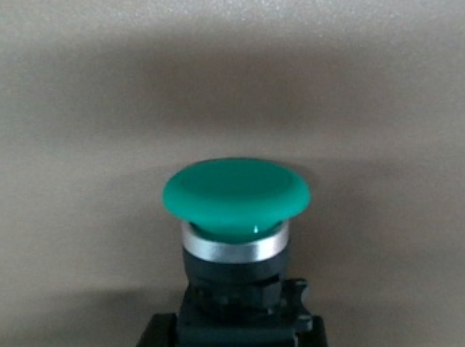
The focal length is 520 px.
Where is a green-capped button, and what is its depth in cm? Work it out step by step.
Position in the image: (236, 199)
Edge pixels: (163, 201), (307, 201)
Size in the image = 307 - 163 = 144 px
Real size ≈ 3.9 cm
Depth = focal length × real size / size in the image = 520 × 3.9 / 144 = 14.1 cm
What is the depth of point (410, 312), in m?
0.170
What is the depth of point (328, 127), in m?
0.155
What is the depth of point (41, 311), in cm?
16.9
